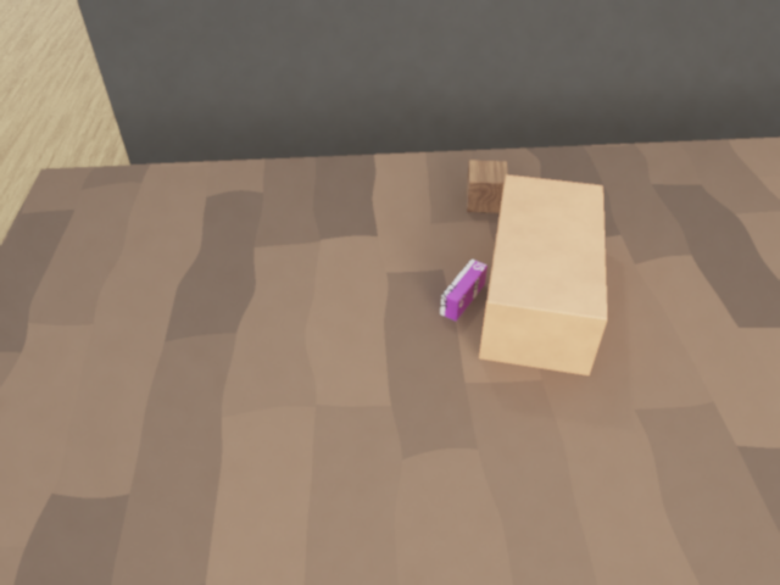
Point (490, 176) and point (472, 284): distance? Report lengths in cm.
14 cm
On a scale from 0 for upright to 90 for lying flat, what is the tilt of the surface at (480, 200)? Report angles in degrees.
0°
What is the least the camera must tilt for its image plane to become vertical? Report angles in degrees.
44°
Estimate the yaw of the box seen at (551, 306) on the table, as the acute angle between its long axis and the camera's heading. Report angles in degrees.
12°
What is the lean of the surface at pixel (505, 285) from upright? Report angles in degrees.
90°
